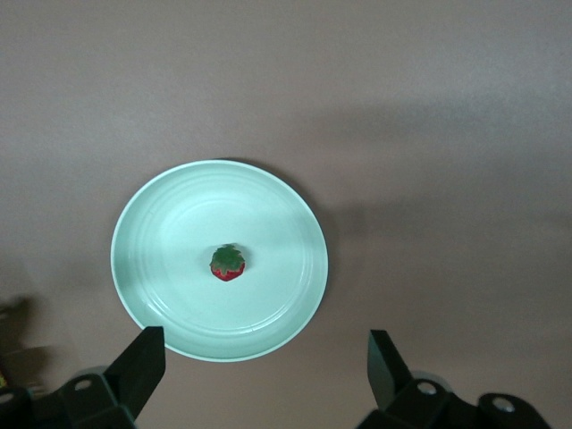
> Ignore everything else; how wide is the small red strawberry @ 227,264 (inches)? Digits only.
1.2
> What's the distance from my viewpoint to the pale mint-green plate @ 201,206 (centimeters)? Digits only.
32.6
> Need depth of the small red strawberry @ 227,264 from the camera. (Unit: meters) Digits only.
0.314
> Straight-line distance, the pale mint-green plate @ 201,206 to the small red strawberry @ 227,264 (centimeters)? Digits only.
6.0
